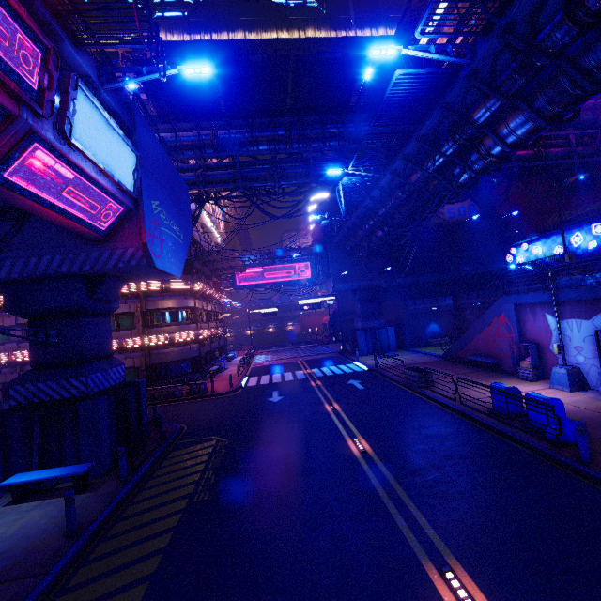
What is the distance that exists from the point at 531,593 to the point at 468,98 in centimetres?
1410

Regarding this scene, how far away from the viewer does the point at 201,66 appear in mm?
9281

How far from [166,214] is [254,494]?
1170 cm

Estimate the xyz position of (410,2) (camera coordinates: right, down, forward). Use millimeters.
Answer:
(15376, -41548, 41875)

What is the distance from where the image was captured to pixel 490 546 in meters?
6.01

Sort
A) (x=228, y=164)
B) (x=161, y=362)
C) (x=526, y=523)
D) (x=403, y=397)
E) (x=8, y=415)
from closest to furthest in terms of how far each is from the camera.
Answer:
(x=526, y=523) < (x=8, y=415) < (x=403, y=397) < (x=228, y=164) < (x=161, y=362)

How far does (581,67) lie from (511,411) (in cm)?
1080

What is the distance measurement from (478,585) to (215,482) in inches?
294

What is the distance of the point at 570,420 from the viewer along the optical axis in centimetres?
950

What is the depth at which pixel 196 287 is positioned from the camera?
1136 inches

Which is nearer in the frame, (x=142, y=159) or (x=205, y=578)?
(x=205, y=578)

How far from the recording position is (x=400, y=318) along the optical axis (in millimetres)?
33562

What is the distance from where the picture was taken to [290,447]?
38.5ft

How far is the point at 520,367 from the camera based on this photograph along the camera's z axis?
16.5 m

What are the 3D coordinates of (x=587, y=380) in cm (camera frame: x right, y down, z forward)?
(1331, 373, 1395)

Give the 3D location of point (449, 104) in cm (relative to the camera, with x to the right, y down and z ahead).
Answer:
(558, -734, 1126)

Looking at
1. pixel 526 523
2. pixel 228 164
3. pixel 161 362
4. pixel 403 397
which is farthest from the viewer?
pixel 161 362

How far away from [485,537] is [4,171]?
12.8m

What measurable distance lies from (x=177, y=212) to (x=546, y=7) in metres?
15.2

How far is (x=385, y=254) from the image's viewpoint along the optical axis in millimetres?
33125

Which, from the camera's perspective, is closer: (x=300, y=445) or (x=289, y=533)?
(x=289, y=533)

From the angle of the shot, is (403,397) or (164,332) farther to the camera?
(164,332)

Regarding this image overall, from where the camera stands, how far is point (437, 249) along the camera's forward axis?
34.7m
